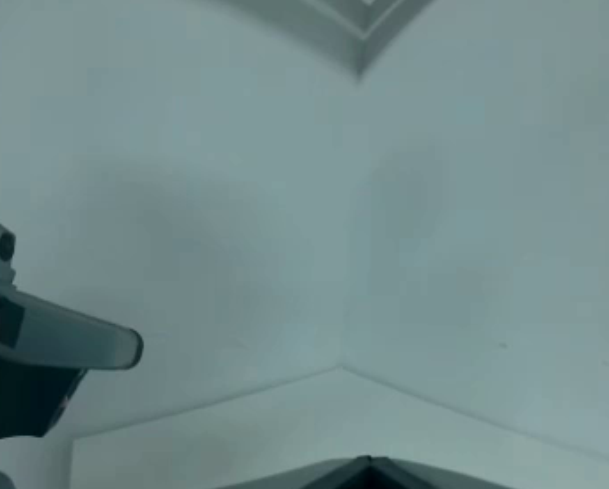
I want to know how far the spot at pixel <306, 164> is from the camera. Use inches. 25.4 in
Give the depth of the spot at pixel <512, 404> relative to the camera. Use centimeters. 30.2 cm
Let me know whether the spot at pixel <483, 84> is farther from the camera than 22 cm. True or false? True
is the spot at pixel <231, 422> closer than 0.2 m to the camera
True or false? False
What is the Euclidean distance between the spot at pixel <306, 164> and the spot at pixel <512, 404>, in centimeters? 65.2 cm
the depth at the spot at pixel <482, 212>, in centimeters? 41.7 cm
